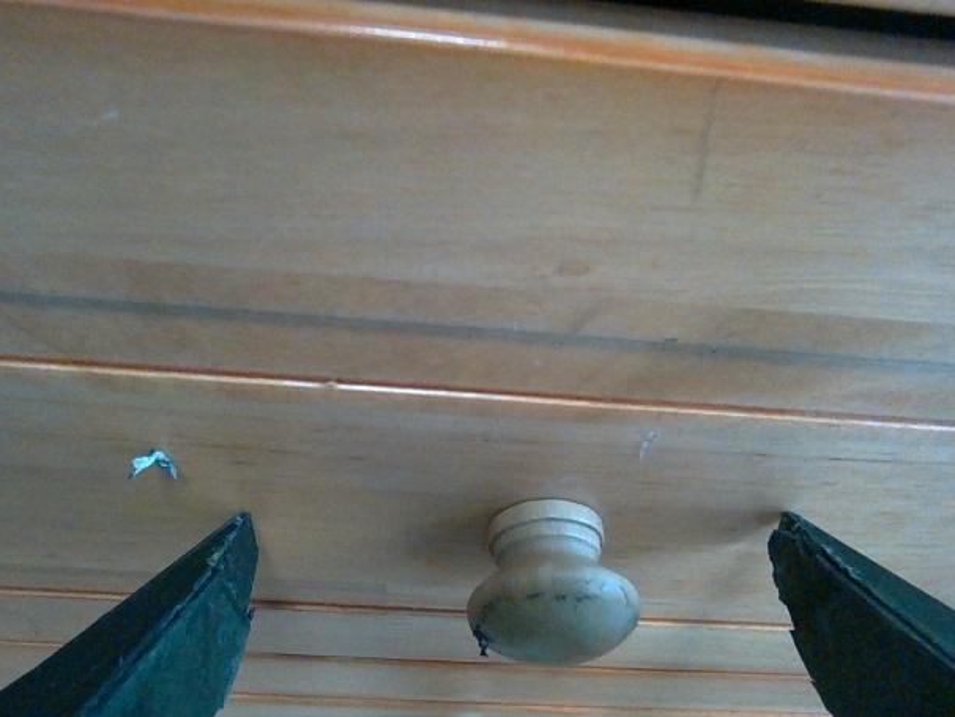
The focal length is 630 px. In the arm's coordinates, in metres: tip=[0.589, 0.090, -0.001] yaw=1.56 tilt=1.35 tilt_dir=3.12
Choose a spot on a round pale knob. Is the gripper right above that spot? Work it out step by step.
Round pale knob: pixel (553, 588)
Spot straight below the gripper: (501, 526)
Gap right in the image ≈ 0.005 m
Gap up in the image ≈ -0.015 m
Image right, in the arm's axes = (cos(yaw), sin(yaw)) = (cos(1.56), sin(1.56)) = (0.011, 1.000)
Image up, in the arm's axes = (-sin(yaw), cos(yaw)) = (-1.000, 0.011)
Move = gap right * image right + gap up * image up = 0.005 * (0.011, 1.000) + (-0.015) * (-1.000, 0.011) = (0.015, 0.005) m
New position = tip + move = (0.589, 0.090) + (0.015, 0.005) = (0.604, 0.095) m
Distance to move = sqrt(0.015^2 + 0.005^2) = 0.016 m
Lined up (within 0.02 m)? 0.016 < 0.02, so yes
